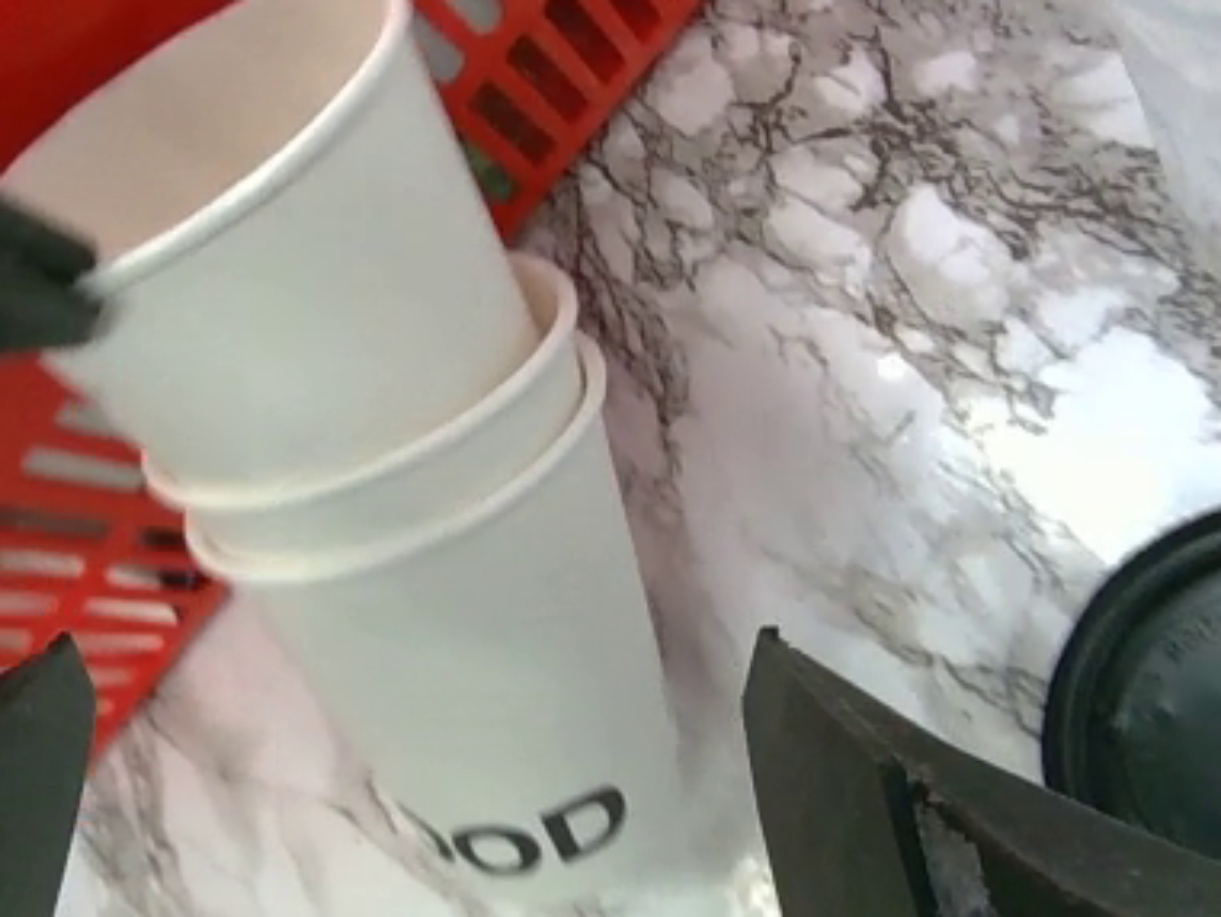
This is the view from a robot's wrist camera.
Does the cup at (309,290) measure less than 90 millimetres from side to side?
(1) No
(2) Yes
(2)

